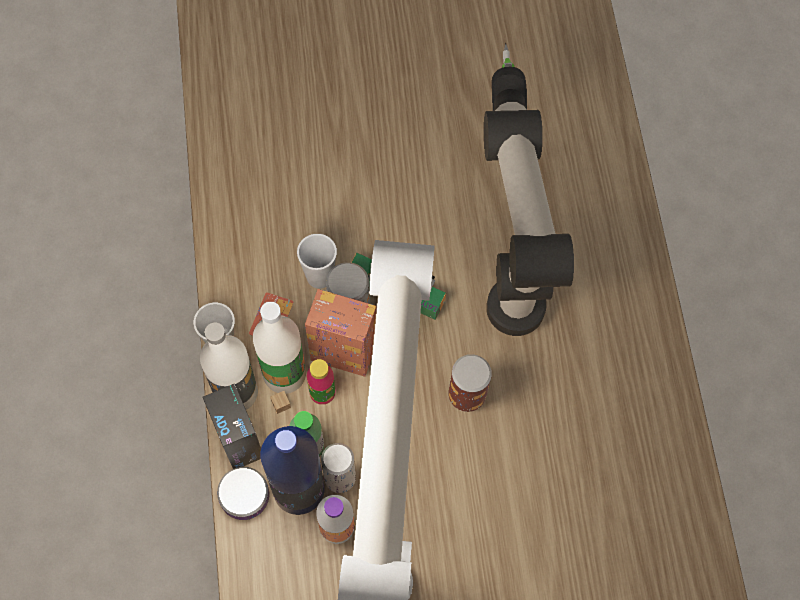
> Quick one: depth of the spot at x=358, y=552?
About 1.53 m.
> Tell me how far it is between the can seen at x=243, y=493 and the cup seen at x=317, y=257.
About 0.45 m.
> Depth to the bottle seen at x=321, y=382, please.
About 2.05 m.
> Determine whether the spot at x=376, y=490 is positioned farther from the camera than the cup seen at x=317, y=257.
No.
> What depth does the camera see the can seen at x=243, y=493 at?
About 2.05 m.
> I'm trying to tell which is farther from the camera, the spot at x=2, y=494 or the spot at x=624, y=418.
The spot at x=2, y=494.
